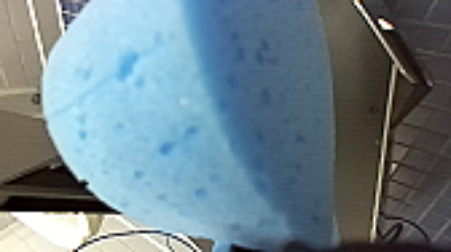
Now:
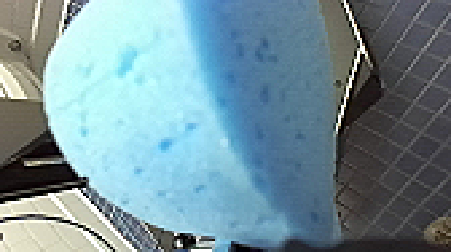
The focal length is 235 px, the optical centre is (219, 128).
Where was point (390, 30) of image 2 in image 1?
out of view
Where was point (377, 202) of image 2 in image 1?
[442, 174]
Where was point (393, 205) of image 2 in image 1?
out of view
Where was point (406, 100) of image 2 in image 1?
out of view
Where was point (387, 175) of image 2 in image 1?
out of view
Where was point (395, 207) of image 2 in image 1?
out of view
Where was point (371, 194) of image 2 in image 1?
[433, 167]
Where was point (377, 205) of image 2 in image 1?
[442, 177]
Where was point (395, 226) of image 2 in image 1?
out of view
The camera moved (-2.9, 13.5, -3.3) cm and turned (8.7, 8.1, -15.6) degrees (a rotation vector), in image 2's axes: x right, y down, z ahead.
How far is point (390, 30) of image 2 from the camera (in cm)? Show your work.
In image 1: out of view, so can't triangulate
Estimated depth ≈ 56.8 cm
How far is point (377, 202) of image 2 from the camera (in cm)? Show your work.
In image 1: (442, 174)
Lens distortion: small
With the camera's turn undone = (442, 174) rotated by (-8.7, -8.1, 15.6) degrees = (373, 257)
Parallax in y = 257 - 202 = 55 px
Pixels from centre = 257 - 128 = 129 px
Depth = (focal length × move down - pixels from centre × move ahead) / parallax = (235 × 13.5 - 129 × (-3.3)) / 55 = (3172.5 - (-425.7)) / 55 = 3598.2 / 55 = 65.4 cm
